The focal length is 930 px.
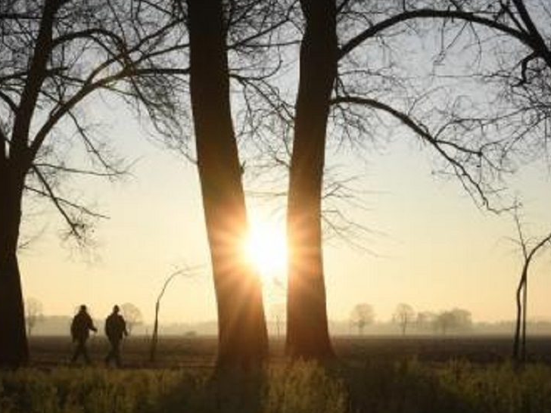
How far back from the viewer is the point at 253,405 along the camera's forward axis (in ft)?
23.4

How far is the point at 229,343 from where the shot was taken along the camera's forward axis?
1106 centimetres

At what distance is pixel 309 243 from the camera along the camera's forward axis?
1584 cm

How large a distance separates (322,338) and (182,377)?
20.4 feet

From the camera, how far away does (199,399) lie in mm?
7304

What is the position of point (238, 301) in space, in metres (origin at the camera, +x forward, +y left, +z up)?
(11.31, 0.46, -1.16)

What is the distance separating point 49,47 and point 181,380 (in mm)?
12184

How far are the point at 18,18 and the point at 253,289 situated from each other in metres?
11.1

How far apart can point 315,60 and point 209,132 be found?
5.78 meters

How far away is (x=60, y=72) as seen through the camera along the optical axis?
20.4 meters

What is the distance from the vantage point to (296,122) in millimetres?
16619

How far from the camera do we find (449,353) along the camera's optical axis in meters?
54.1

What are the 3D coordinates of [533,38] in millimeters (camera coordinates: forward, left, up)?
(15790, -4277, 2790)

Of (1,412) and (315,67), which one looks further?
(315,67)

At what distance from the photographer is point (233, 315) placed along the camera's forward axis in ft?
36.7

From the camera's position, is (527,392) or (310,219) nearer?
(527,392)

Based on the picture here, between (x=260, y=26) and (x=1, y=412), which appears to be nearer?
(x=1, y=412)

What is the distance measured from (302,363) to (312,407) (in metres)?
4.31

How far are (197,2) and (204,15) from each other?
0.19m

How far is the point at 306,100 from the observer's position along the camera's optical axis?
54.1 ft

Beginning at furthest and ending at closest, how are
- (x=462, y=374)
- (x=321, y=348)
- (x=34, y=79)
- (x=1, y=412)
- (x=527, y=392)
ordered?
(x=34, y=79) → (x=321, y=348) → (x=462, y=374) → (x=527, y=392) → (x=1, y=412)

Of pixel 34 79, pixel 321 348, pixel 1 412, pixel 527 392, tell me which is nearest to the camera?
pixel 1 412

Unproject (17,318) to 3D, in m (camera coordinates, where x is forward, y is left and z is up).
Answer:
(16.08, 4.54, -1.97)
